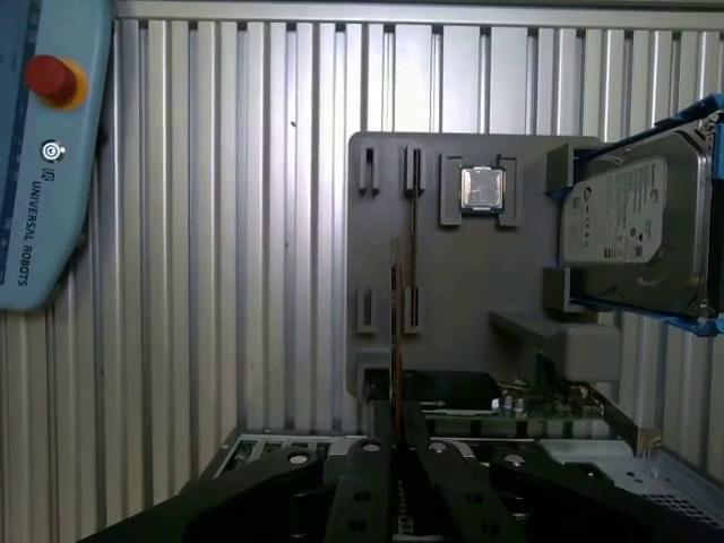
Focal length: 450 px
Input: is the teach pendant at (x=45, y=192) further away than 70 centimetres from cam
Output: No.
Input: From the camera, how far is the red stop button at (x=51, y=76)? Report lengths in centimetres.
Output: Its depth is about 30.7 centimetres.
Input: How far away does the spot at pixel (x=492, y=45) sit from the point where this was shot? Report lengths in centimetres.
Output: Somewhere near 36.2 centimetres.
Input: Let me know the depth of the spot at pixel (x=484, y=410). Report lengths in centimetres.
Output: 29.5 centimetres.
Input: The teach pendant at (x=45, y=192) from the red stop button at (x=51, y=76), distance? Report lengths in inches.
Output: Roughly 3.3 inches.
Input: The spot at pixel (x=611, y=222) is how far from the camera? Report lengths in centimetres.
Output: About 28.9 centimetres from the camera.
